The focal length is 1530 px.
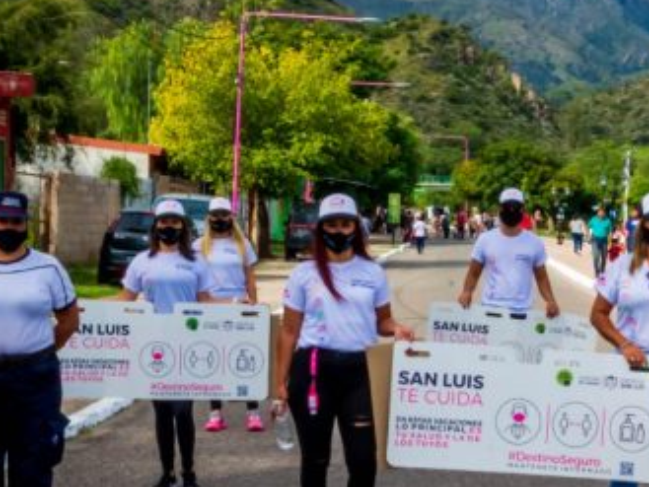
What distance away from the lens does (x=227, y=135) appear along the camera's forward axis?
148 feet

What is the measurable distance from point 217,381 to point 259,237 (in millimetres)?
38986

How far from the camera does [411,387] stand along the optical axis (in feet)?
24.3

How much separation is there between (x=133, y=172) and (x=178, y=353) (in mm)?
40250

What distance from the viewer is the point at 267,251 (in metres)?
50.5

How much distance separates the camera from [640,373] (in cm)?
714

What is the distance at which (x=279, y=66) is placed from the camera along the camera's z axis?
158 ft

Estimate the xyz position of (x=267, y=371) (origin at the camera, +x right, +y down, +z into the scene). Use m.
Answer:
(-0.37, 0.83, 10.01)

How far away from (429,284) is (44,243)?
9.76 m

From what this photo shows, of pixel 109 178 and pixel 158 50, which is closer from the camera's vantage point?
pixel 109 178

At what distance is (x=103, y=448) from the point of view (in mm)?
11286

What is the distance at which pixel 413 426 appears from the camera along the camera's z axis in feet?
24.4

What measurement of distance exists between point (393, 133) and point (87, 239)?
40896 millimetres

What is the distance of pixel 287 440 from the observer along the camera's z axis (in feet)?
36.5

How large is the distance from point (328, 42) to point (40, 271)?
62.8 m

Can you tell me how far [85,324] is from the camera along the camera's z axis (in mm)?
10022

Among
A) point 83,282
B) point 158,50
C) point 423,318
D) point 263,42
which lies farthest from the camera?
point 158,50

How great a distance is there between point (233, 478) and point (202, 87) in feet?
119

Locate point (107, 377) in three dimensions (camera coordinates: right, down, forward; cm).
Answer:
(-138, 85, 993)

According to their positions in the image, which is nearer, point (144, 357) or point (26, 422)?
point (26, 422)

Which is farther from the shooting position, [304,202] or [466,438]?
[304,202]

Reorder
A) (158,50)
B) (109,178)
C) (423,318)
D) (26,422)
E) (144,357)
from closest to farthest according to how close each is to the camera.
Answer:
(26,422) → (144,357) → (423,318) → (109,178) → (158,50)

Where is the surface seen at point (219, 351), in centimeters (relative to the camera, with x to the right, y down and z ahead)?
(-67, 69, 991)
